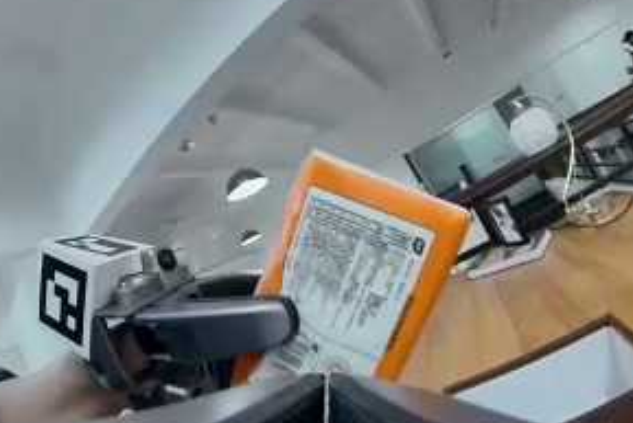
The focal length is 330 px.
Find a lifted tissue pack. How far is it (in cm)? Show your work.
Pixel: (353, 259)
Edges: (271, 263), (427, 322)
Size in the image = sqrt((427 - 271)^2 + (322 - 263)^2) = 167 px
True size ≈ 9.0 cm
Depth = focal length * true size / size in the image = 330 * 9.0 / 167 = 17.8 cm
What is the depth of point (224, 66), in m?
1.679
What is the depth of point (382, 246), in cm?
16.5
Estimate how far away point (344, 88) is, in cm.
586.2
